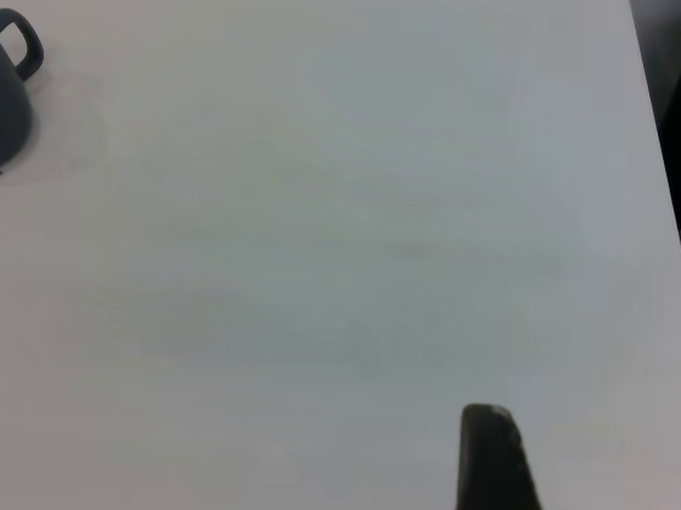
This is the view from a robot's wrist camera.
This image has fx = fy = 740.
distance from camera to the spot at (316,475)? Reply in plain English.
Looks like 45.5 cm.
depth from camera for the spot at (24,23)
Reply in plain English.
About 54.9 cm from the camera.
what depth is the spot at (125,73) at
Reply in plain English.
60.6 cm or so.
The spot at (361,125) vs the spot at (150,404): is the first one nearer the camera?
No
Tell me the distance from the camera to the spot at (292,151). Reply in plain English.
Close to 57.7 cm.
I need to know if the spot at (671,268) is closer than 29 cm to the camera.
No
